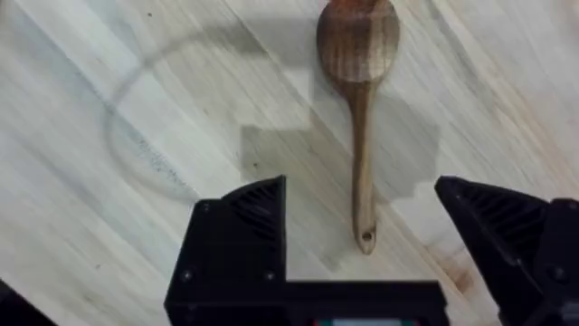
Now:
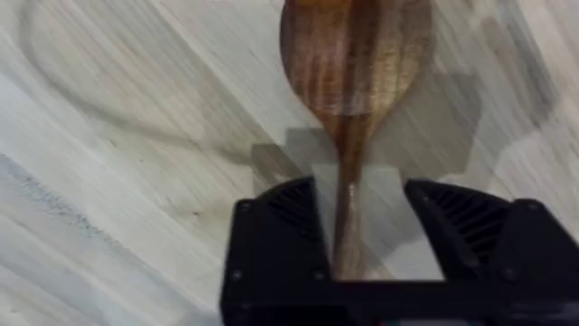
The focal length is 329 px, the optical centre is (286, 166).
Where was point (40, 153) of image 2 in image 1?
[153, 121]
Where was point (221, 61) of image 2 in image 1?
[281, 56]
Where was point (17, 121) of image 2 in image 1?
[144, 98]
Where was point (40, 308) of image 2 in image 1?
[120, 260]
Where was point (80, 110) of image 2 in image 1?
[187, 89]
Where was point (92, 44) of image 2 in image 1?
[203, 47]
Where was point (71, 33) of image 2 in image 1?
[192, 40]
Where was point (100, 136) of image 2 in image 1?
[198, 107]
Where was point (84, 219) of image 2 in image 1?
[174, 173]
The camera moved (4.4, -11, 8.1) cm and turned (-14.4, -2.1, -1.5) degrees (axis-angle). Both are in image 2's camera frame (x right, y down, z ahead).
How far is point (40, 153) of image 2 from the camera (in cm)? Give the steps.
Match in image 1: (153, 121)
Lens distortion: small
Without the rotation = (153, 121) rotated by (14.4, 2.1, 1.5) degrees = (160, 30)
Disparity in y = 30 − 153 = -123 px
Pixels from centre = 30 − 166 = -136 px
Depth = (focal length × move down − pixels from centre × move ahead) ÷ disparity = (329 × (-11) − (-136) × 8.1) ÷ (-123) = (-3619 − (-1101.6)) ÷ (-123) = -2517.4 ÷ (-123) = 20.5 cm
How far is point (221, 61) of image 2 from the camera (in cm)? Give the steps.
Match in image 1: (281, 56)
Lens distortion: small
Without the rotation = (281, 56) rotated by (14.4, 2.1, 1.5) degrees = (298, -47)
Disparity in y = -47 − 61 = -108 px
Pixels from centre = -47 − 166 = -213 px
Depth = (focal length × move down − pixels from centre × move ahead) ÷ disparity = (329 × (-11) − (-213) × 8.1) ÷ (-108) = (-3619 − (-1725.3)) ÷ (-108) = -1893.7 ÷ (-108) = 17.5 cm
